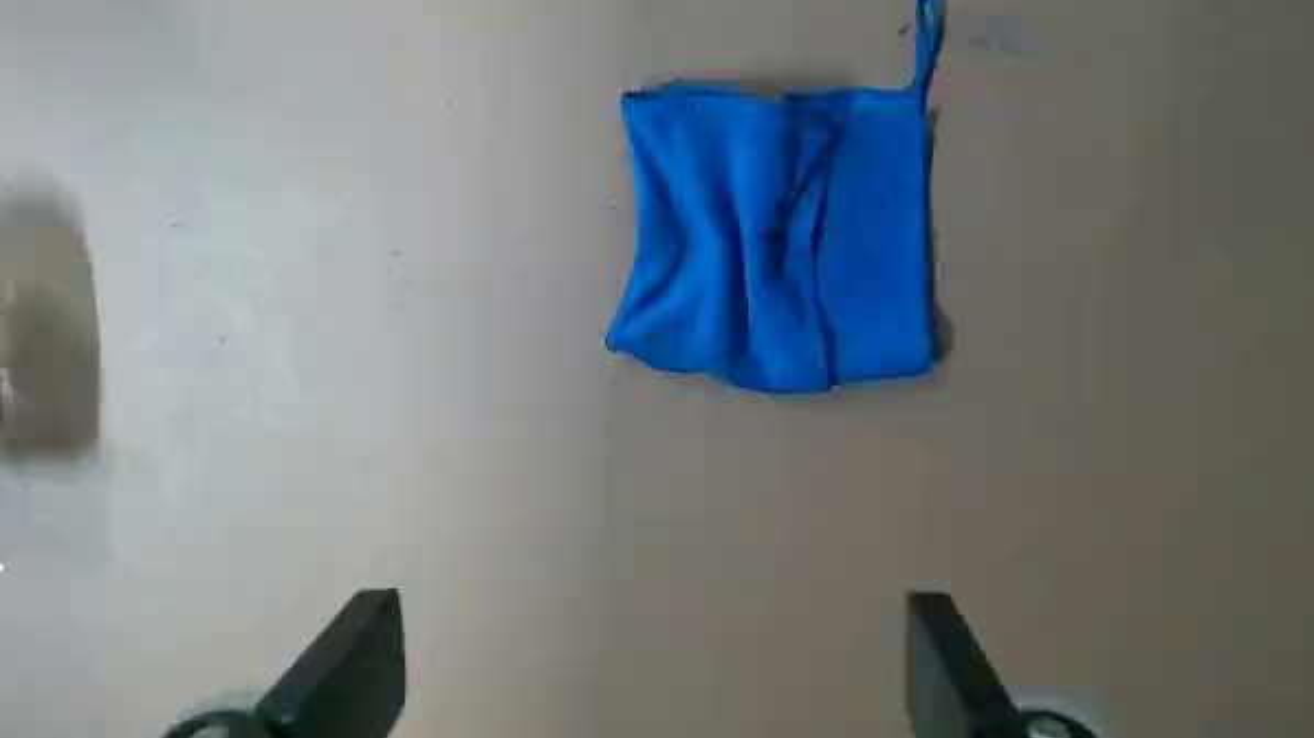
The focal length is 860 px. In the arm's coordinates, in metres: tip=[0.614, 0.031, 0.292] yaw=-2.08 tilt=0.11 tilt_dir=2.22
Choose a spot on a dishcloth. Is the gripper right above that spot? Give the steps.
Dishcloth: at (775, 236)
Going straight down, the gripper lands at: (715, 296)
Offset right in the picture ~ 0.030 m
Offset up in the picture ~ 0.029 m
Picture right, in the arm's axes = (cos(yaw), sin(yaw)) = (cos(-2.08), sin(-2.08)) = (-0.487, -0.873)
Picture up, in the arm's axes = (-sin(yaw), cos(yaw)) = (0.873, -0.487)
Move = offset right * picture right + offset up * picture up = 0.030 * (-0.487, -0.873) + 0.029 * (0.873, -0.487) = (0.011, -0.040) m
Target = tip + move = (0.614, 0.031) + (0.011, -0.040) = (0.625, -0.009) m
Length of the move = sqrt(0.011**2 + (-0.040)**2) = 0.041 m
Lined up (within 0.02 m)? 0.041 >= 0.02, so no
